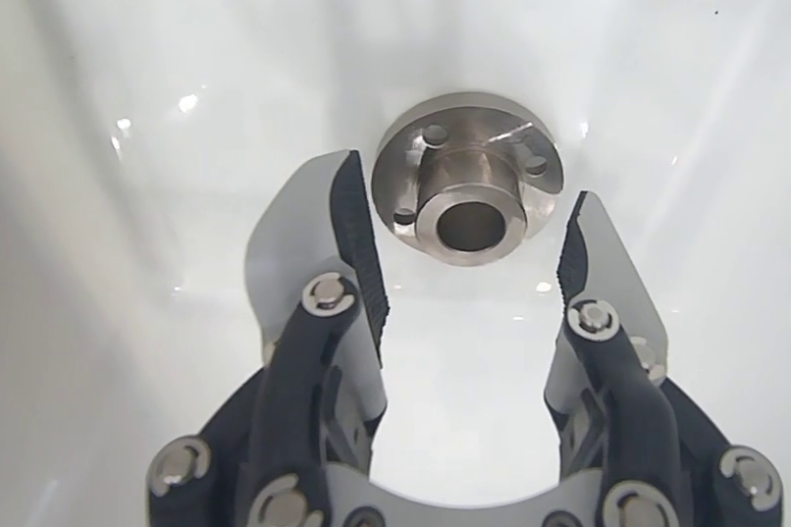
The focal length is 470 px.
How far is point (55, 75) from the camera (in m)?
0.116
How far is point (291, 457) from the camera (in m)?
0.065
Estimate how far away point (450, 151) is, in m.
0.127
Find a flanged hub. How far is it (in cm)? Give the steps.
Location: (463, 161)
Edge pixels: (385, 135), (548, 217)
Size in the image = √((548 - 385)² + (217 - 135)²) = 182 px
True size ≈ 5.3 cm
Depth = focal length × true size / size in the image = 470 × 5.3 / 182 = 13.7 cm
